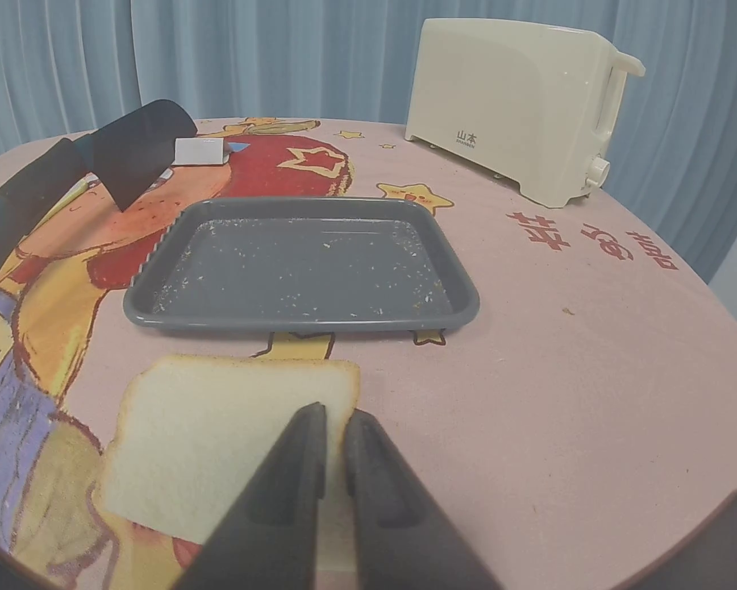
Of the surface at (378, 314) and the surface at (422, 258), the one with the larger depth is the surface at (422, 258).
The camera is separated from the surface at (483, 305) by 14.2 centimetres.
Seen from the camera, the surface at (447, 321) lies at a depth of 11.6 centimetres.
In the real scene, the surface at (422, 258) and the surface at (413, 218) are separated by 3.7 centimetres, point to point.
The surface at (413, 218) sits 18.6 centimetres from the camera.
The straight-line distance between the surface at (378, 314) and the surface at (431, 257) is 5.4 centimetres.
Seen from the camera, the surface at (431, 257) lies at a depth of 16.2 centimetres.
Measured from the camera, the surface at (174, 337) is 10.6 centimetres away.
